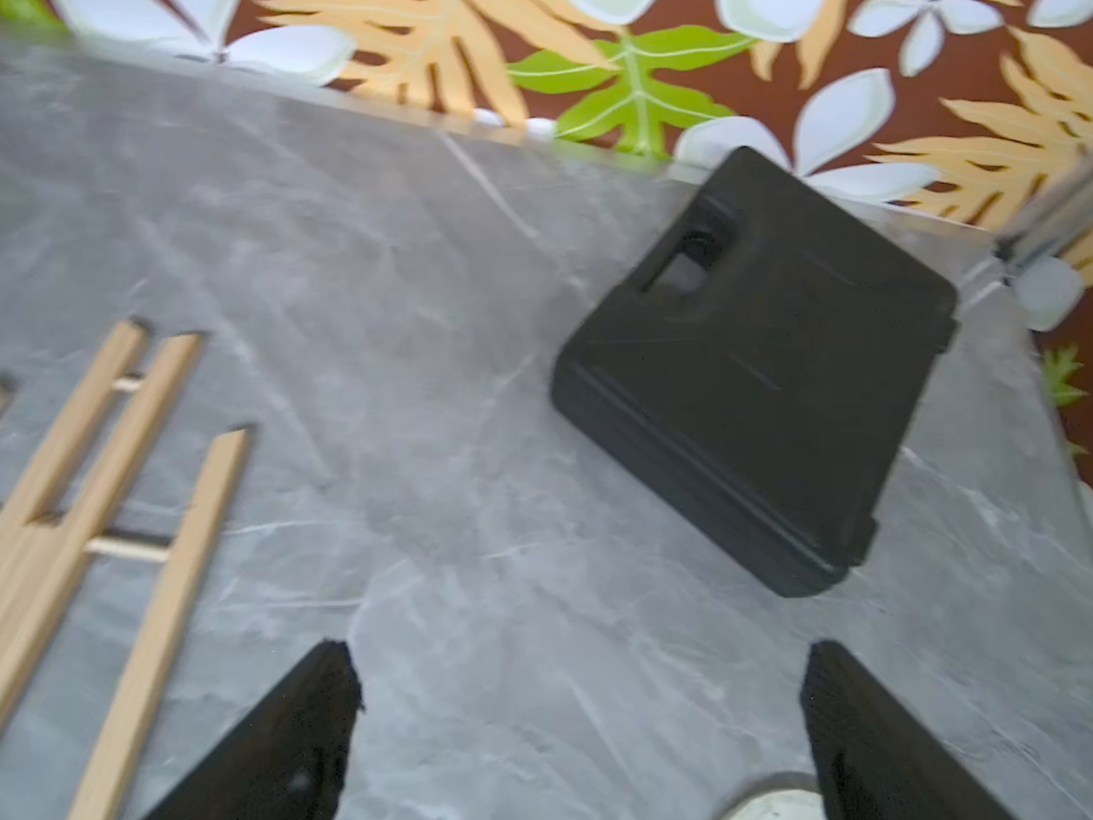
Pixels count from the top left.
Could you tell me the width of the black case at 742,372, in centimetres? 18.5 centimetres wide.
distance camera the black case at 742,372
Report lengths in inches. Around 13.3 inches.
